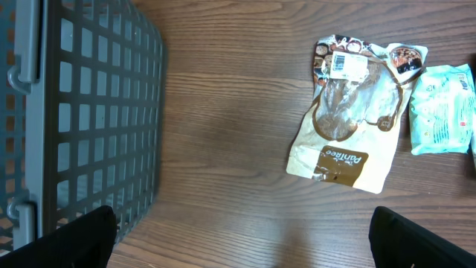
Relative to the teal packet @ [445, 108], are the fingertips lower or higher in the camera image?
lower
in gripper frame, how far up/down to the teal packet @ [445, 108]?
4.2cm down
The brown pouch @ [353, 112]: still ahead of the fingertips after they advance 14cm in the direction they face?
yes
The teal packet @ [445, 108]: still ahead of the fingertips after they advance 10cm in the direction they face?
yes
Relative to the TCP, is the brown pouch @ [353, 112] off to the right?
yes
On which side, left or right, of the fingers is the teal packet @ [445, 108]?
right
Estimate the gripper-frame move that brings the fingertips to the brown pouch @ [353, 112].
17.3cm to the right, 5.7cm down and 27.2cm forward
